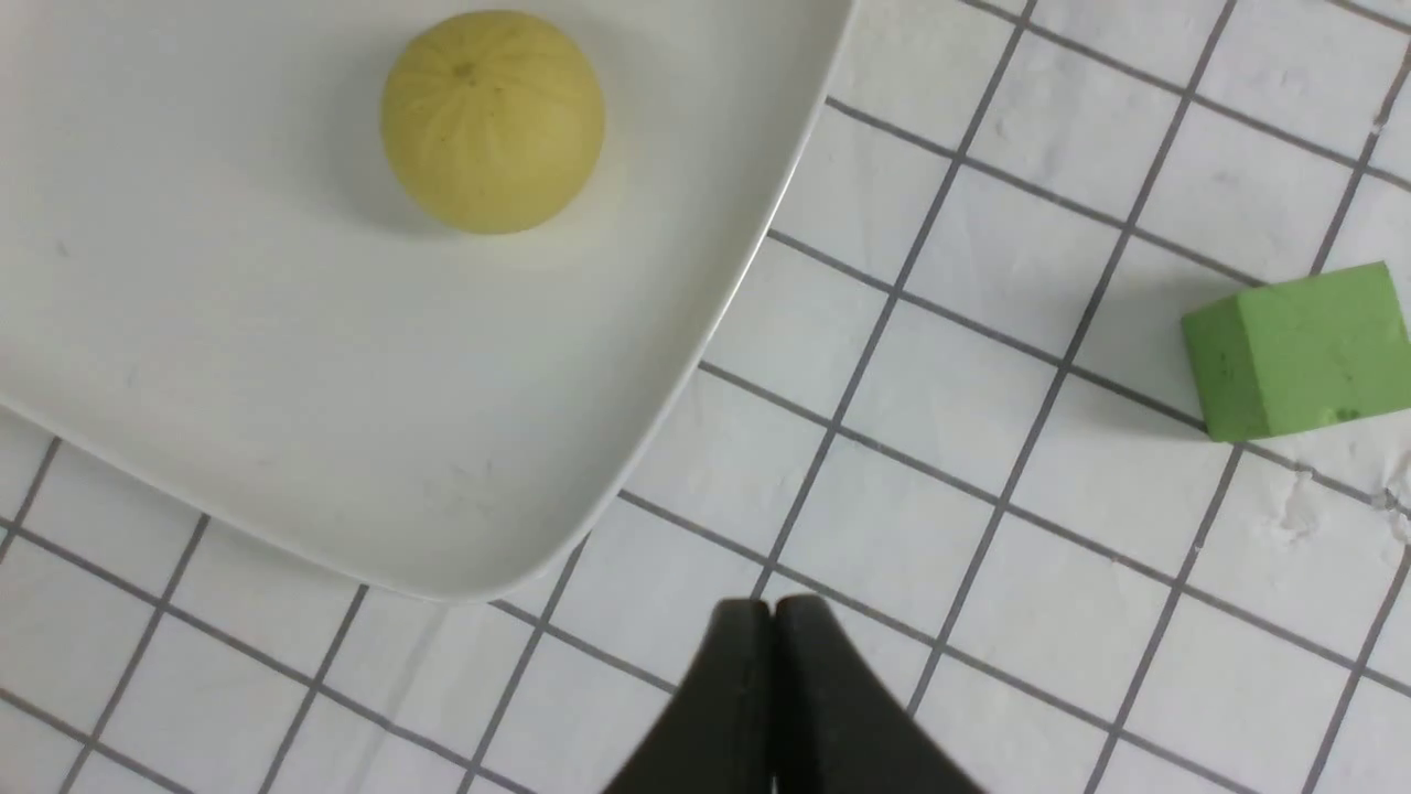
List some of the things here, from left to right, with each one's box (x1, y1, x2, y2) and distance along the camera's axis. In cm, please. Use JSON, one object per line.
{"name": "white tray", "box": [0, 0, 853, 599], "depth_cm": 27.0}
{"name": "yellow toy potato", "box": [381, 11, 605, 234], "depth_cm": 22.9}
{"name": "green block", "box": [1183, 262, 1411, 442], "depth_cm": 22.4}

